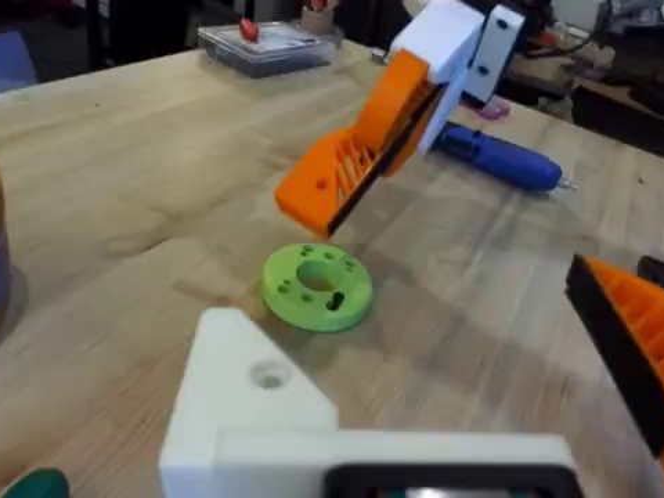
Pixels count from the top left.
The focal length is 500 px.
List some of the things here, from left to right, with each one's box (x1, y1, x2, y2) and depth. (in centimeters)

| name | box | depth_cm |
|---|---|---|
| clear plastic box | [198, 22, 336, 77] | 78.5 |
| green round disc | [263, 243, 374, 332] | 41.1 |
| brown pot | [300, 6, 333, 36] | 92.0 |
| blue electric screwdriver | [434, 123, 577, 192] | 61.3 |

